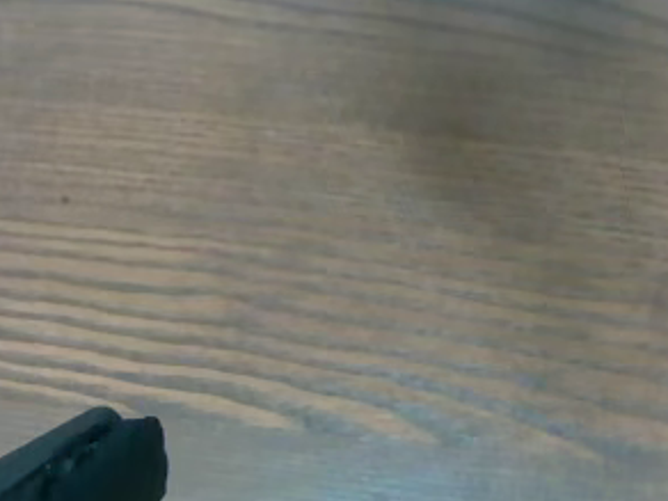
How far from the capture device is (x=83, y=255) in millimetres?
380

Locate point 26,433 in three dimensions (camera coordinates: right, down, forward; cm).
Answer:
(-13.3, 8.0, 36.8)

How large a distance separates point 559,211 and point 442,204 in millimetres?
56

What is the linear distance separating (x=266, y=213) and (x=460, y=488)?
0.154m

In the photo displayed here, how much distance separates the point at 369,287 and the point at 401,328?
24mm

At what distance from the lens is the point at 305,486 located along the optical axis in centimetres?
34.0

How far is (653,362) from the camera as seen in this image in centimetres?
31.9

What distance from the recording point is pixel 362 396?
342 mm

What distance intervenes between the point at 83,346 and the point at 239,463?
91 millimetres

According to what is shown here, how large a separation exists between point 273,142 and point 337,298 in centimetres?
8.4

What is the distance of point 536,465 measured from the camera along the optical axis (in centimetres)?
32.2

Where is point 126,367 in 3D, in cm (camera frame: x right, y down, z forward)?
(-9.1, 5.2, 36.6)

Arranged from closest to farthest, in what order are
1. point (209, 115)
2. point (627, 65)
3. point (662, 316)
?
point (662, 316), point (627, 65), point (209, 115)

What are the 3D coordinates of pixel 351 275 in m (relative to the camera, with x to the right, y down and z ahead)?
(0.009, 0.011, 0.354)

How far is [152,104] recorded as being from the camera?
1.278ft

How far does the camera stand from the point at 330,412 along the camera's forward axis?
1.128 ft

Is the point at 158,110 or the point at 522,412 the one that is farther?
the point at 158,110

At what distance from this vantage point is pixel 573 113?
1.139ft

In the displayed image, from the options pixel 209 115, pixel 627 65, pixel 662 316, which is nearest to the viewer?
pixel 662 316

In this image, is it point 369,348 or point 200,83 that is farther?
point 200,83

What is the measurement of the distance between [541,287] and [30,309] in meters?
0.237

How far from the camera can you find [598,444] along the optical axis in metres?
0.318
